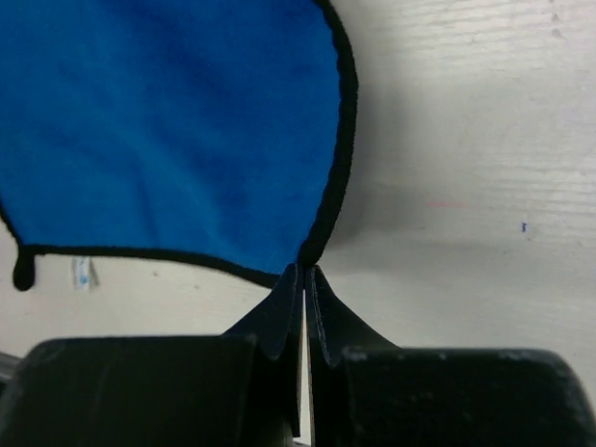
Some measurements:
How far back from the lens is pixel (356, 252) (cm)? Digits only.
Answer:
18.6
Range to pixel (151, 25) (cm)? Digits only.
Answer:
18.6
Looking at this photo, what's the depth of pixel (480, 83) (cm)? Digits only.
Answer:
14.2
How far is it from pixel (4, 238) over to pixel (480, 83) (cm)? Digits only.
Answer:
34.5
Need depth of pixel (338, 221) from the camera. Give it in cm. Digits only.
Answer:
18.4
Find the distance between pixel (102, 356) and pixel (151, 25). Give it in cm. Digits only.
Answer:
19.5
What distance separates pixel (402, 338) from the camera (cm)? Digits only.
Answer:
19.2
What's the depth of pixel (102, 356) in this frame (cm)? Digits only.
Answer:
3.3
